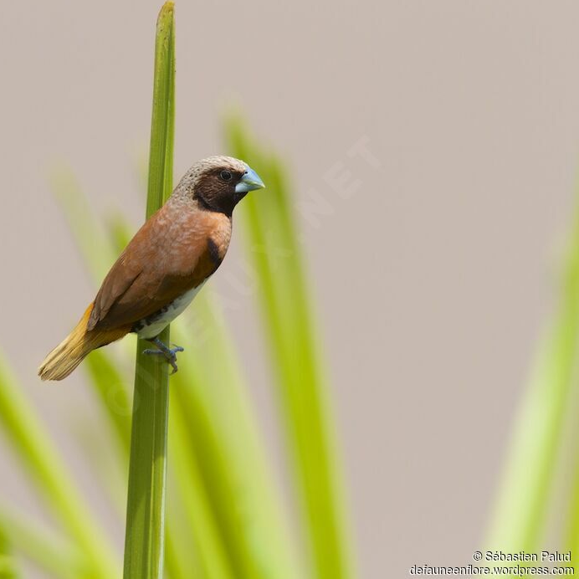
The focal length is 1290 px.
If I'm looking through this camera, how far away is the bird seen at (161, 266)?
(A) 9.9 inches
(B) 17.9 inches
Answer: (B)
